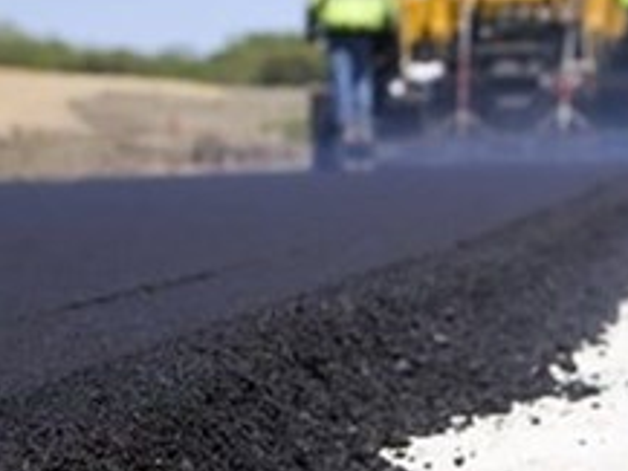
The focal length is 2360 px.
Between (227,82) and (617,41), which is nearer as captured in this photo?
(617,41)

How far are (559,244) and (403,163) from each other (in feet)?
35.8

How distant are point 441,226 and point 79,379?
7.19 m

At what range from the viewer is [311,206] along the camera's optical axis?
1493 centimetres

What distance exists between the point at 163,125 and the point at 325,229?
2322 cm

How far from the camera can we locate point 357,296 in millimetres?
8363

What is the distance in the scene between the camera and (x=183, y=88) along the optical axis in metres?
44.4

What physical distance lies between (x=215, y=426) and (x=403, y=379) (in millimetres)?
1863

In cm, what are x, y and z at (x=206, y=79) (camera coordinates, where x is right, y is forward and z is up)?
(-233, 5193, 341)

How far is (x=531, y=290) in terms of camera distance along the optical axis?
10.3m

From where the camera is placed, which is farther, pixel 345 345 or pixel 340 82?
pixel 340 82

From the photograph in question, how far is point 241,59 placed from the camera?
52463mm

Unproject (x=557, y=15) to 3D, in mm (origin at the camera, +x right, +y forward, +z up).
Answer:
(2337, 22631, 2122)

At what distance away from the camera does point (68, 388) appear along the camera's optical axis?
590 centimetres

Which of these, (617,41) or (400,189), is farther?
(617,41)

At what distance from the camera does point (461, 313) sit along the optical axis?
893 centimetres

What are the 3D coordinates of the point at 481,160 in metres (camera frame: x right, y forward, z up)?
(1.64, 23.04, 0.74)

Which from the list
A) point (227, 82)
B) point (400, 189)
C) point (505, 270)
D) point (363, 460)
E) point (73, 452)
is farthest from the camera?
point (227, 82)

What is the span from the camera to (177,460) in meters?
5.31

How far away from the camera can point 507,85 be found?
75.6 ft

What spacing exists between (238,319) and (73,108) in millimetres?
28773

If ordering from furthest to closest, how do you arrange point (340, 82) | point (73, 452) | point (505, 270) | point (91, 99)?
point (91, 99) > point (340, 82) > point (505, 270) > point (73, 452)

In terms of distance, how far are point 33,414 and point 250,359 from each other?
119cm
